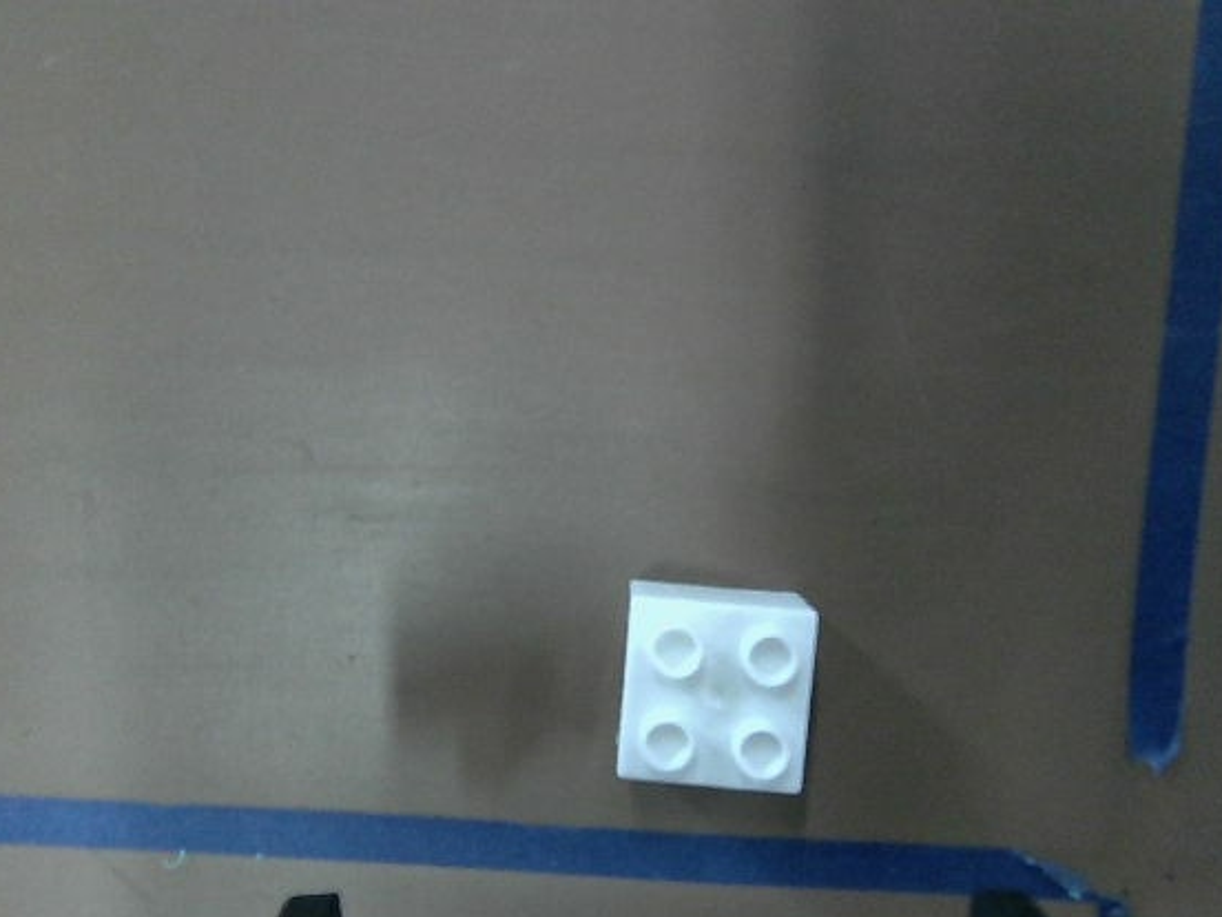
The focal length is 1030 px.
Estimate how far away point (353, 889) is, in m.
0.203
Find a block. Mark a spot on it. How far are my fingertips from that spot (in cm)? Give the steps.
Where the fingertips would meet: pixel (661, 904), depth ≈ 16.0 cm
Block: pixel (720, 663), depth ≈ 17.8 cm
Ahead = object depth − fingertip depth = 17.8 − 16.0 = 1.8 cm
Right of the fingertips ≈ 1.2 cm
Down from the fingertips ≈ -3.5 cm
Distance = √(ahead² + right² + down²) = √(1.8² + 1.2² + (-3.5)²) = 4.1 cm
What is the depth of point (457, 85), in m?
0.184
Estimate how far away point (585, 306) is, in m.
0.188
